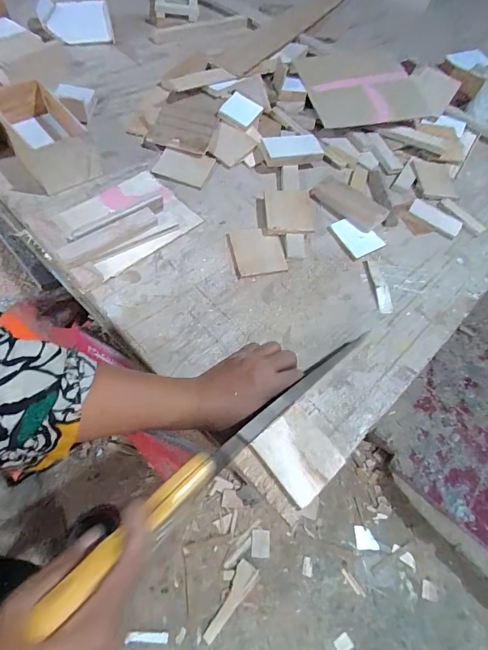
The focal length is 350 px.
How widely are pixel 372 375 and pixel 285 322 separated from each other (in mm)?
129

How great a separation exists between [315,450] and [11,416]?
292 mm

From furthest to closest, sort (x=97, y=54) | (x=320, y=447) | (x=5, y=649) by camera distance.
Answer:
(x=97, y=54) → (x=320, y=447) → (x=5, y=649)

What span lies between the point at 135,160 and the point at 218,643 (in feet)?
3.488

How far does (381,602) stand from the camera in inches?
35.37

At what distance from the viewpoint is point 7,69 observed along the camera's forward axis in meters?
0.617

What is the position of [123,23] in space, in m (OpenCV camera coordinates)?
(-0.269, -0.675, 0.790)

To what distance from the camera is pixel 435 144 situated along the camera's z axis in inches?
26.86

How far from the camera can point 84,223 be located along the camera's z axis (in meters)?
0.486

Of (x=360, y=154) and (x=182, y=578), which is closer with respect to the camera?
(x=360, y=154)

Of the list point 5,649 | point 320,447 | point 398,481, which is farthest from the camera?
point 398,481

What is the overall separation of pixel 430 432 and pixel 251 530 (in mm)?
578

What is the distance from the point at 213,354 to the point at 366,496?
83.5 cm

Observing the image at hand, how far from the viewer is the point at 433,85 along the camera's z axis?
74.4 centimetres

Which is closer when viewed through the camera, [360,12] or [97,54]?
[97,54]

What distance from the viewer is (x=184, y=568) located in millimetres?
908

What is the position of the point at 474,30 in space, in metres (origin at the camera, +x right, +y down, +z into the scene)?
(0.715, -0.914, 1.096)

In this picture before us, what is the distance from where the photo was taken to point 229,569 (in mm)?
908

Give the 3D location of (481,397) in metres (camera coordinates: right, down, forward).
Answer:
(0.740, 0.227, 1.103)

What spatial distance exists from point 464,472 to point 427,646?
42.7 centimetres

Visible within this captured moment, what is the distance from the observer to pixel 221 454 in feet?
1.267

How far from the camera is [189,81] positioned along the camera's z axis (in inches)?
24.12
